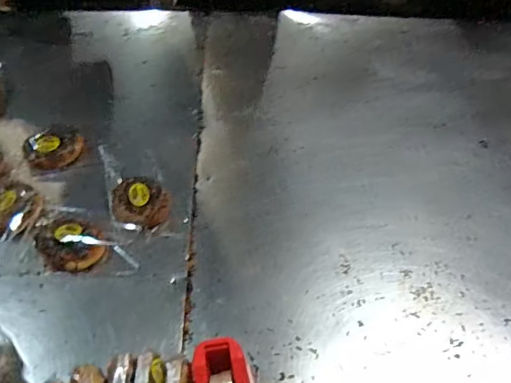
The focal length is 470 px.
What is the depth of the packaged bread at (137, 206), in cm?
80.6
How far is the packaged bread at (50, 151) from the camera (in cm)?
89.1
